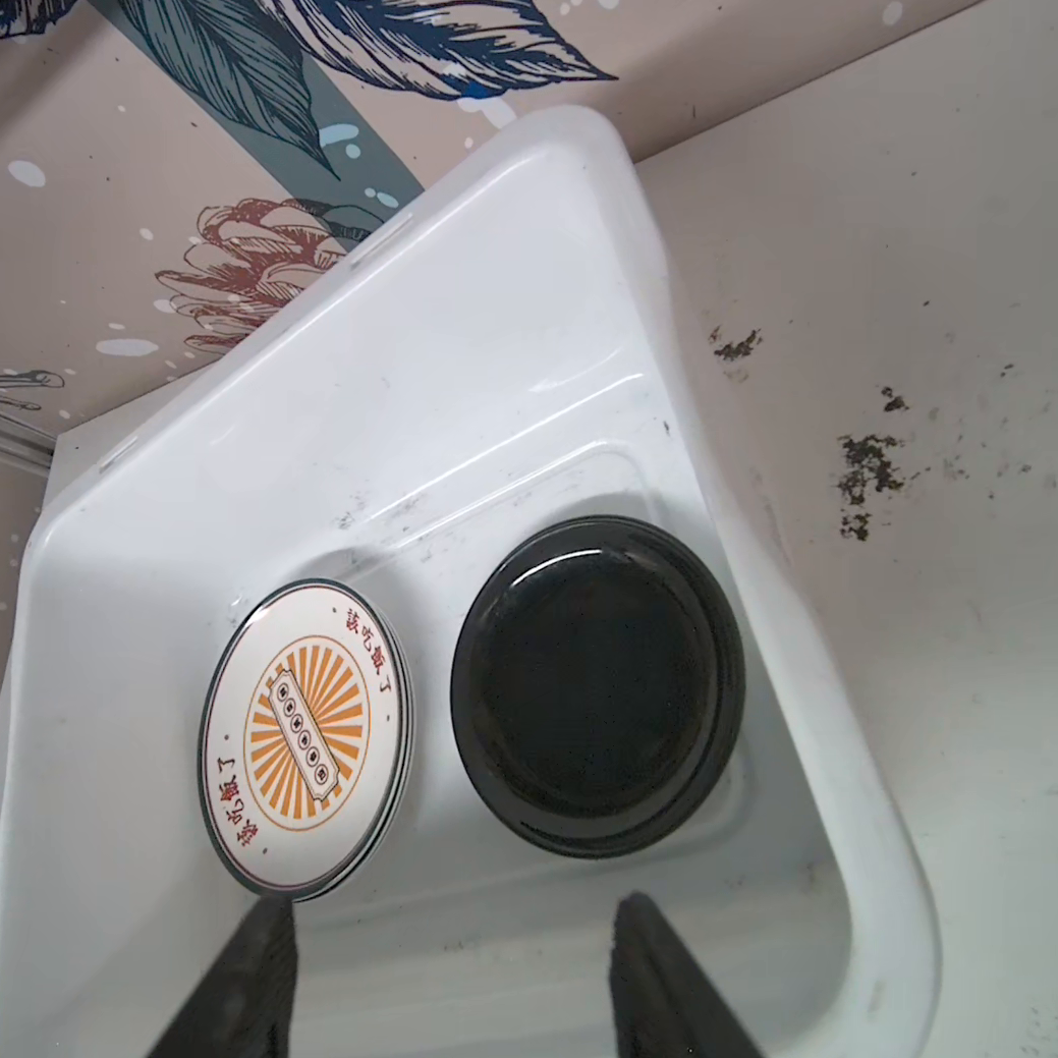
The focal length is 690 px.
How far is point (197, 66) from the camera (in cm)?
41.2
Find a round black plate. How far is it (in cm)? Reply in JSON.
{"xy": [601, 666], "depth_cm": 33.7}
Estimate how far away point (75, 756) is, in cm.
41.5
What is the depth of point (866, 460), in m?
0.309
